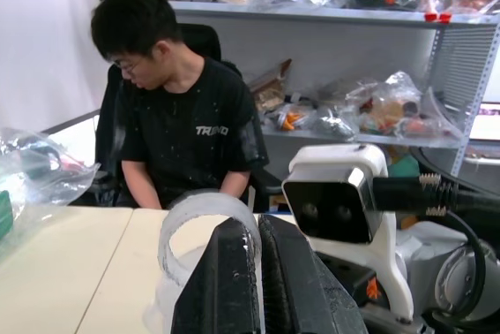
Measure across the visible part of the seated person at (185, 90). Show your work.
Real size ≈ 35.9 cm
Edges: (121, 103), (242, 80)
Size in the image = sqrt((242 - 121)^2 + (103 - 80)^2) = 123 px
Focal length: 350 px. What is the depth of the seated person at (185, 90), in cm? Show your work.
Distance from the camera = focal length * real size / size in the image = 350 * 35.9 / 123 = 102.2 cm
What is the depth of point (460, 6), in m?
1.220
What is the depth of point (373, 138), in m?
1.371
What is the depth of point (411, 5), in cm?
118.0
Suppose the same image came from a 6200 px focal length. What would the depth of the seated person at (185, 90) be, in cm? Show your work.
Distance from the camera = focal length * real size / size in the image = 6200 * 35.9 / 123 = 1809.6 cm
